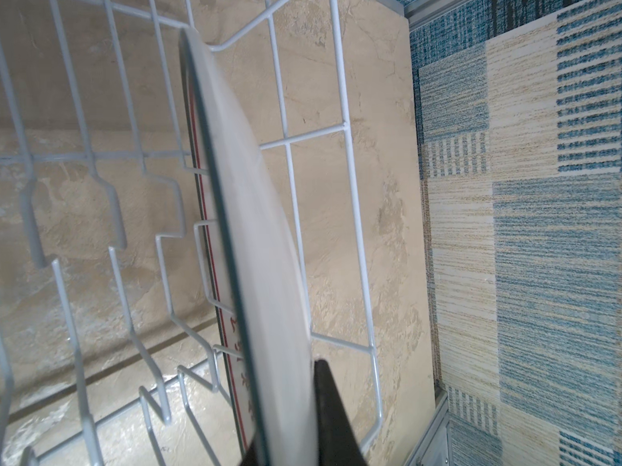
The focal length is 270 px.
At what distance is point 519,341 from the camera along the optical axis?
493 mm

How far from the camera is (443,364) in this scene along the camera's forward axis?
612mm

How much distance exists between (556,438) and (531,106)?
1.726 feet

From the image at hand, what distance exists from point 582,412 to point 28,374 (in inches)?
27.39

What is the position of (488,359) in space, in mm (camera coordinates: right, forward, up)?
(346, 538, -230)

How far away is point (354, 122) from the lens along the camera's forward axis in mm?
351

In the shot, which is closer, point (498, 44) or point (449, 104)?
point (498, 44)

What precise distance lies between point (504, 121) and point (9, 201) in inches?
22.99

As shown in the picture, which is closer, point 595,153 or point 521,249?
point 595,153

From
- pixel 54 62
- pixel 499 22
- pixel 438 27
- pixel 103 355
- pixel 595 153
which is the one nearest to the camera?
pixel 54 62

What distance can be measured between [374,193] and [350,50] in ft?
0.591

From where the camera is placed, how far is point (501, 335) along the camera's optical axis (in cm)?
51.0

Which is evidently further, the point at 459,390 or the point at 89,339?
the point at 459,390

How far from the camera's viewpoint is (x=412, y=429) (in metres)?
0.504

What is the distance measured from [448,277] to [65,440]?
58.6 centimetres

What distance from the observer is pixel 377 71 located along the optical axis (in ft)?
1.264

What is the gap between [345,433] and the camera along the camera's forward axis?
66mm

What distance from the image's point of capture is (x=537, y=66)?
0.394 metres

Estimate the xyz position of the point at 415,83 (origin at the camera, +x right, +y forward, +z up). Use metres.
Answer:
(0.204, 0.519, 0.276)

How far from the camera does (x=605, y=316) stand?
0.405 meters

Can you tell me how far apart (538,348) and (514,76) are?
423 mm

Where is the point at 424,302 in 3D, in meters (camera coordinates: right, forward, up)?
(0.215, 0.522, -0.123)

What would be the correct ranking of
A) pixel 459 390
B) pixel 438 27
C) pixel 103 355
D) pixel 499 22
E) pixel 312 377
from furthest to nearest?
pixel 459 390 > pixel 438 27 > pixel 499 22 > pixel 103 355 > pixel 312 377
